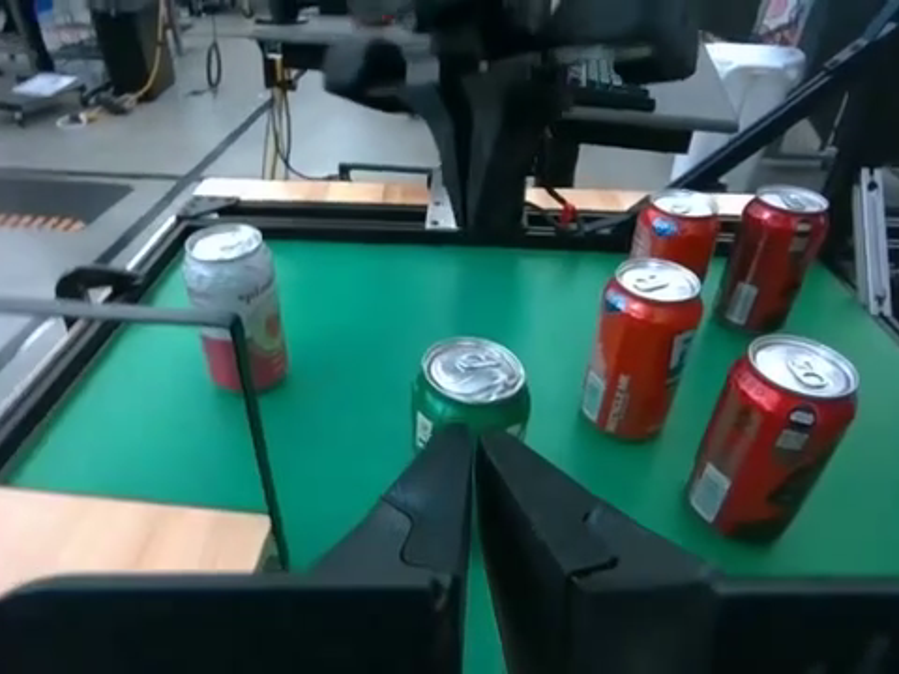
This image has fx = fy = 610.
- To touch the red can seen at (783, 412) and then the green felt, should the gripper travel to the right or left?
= left
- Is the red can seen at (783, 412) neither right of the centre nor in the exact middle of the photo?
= no
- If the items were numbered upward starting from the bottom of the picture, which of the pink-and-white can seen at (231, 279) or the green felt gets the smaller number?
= the green felt
